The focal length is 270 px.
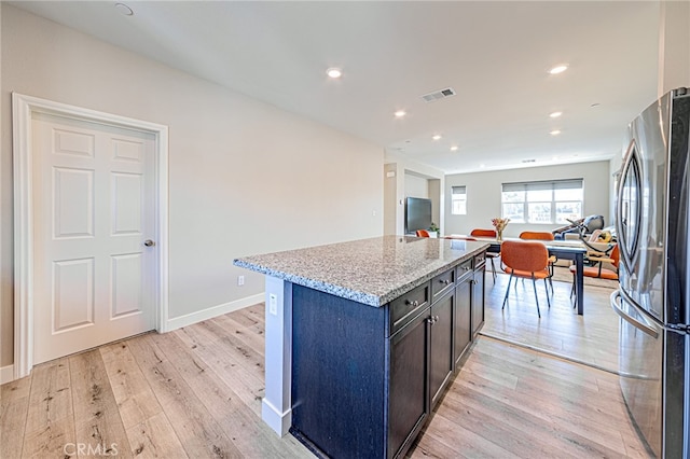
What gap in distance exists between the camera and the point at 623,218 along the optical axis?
5.37 feet

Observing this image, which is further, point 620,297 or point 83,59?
point 83,59

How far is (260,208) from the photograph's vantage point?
351 cm

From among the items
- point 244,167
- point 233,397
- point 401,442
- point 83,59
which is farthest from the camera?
point 244,167

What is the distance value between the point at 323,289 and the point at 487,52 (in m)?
2.59

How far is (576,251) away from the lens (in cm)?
326

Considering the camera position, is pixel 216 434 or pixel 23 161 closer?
pixel 216 434

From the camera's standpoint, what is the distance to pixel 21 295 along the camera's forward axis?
1.94 m

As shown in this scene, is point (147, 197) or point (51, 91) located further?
point (147, 197)

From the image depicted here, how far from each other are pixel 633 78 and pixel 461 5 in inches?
95.3

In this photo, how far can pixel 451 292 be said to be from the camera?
68.1 inches

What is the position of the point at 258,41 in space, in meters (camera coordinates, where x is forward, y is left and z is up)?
(2.27, 0.73, 1.58)

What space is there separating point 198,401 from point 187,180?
6.76ft

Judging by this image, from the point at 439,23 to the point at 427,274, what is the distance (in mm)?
1937

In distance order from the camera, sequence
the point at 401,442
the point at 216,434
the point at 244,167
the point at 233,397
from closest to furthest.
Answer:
the point at 401,442
the point at 216,434
the point at 233,397
the point at 244,167

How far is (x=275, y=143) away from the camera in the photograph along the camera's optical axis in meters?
3.65

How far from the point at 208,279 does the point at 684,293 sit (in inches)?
139

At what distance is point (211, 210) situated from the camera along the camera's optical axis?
303 centimetres

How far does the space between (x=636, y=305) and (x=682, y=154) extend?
2.62ft

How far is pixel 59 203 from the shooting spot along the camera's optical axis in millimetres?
2162

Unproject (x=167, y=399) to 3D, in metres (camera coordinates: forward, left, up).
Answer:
(1.75, 1.15, -1.10)

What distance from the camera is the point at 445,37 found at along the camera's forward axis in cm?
219

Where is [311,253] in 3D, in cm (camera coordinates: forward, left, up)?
(187, 24, -17)
